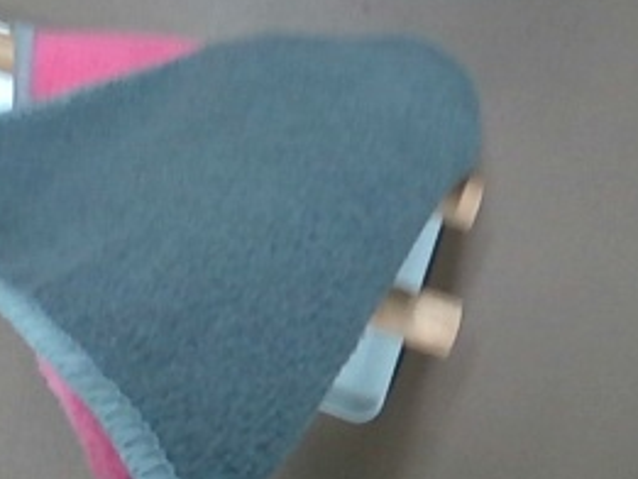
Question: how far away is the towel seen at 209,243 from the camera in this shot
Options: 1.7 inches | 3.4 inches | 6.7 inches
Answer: 6.7 inches

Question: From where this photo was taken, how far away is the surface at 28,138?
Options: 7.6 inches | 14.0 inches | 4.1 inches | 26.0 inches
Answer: 7.6 inches

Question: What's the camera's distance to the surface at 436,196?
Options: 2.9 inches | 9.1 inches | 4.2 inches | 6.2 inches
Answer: 9.1 inches

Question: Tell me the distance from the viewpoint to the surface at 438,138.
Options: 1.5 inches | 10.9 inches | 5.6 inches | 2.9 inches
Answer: 10.9 inches

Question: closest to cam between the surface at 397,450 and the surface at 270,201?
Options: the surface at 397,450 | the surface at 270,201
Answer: the surface at 270,201

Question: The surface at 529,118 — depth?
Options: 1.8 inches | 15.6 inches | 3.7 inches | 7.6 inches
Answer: 15.6 inches

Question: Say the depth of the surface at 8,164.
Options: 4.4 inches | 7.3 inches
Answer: 7.3 inches

